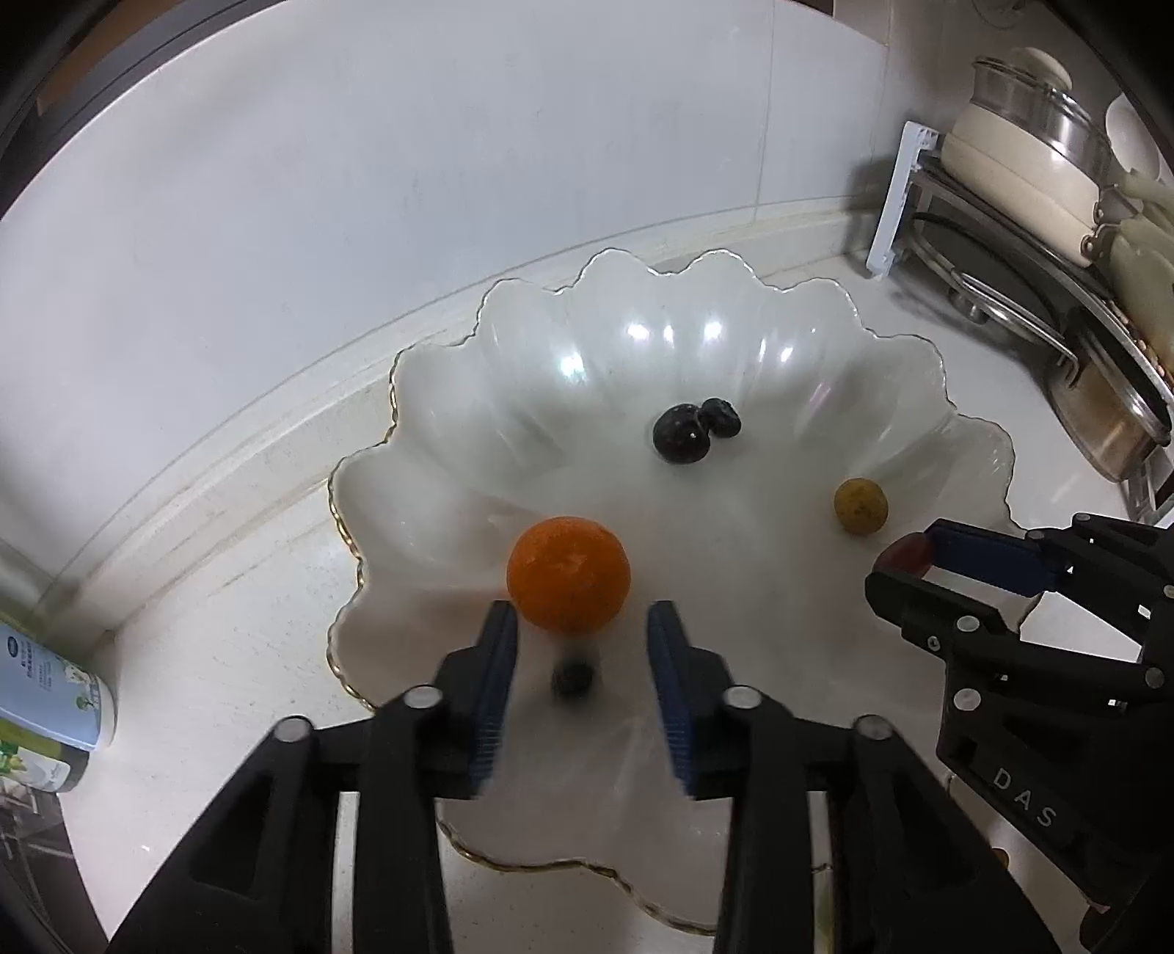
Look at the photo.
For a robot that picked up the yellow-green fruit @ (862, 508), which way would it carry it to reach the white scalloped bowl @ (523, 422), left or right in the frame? left
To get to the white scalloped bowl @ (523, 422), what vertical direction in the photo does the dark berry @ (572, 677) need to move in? up
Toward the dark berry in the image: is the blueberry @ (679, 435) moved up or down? down
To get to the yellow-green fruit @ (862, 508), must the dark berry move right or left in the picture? right
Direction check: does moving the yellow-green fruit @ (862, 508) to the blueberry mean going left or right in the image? left
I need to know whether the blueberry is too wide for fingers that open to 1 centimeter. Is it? yes
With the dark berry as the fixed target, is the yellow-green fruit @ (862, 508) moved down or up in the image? down
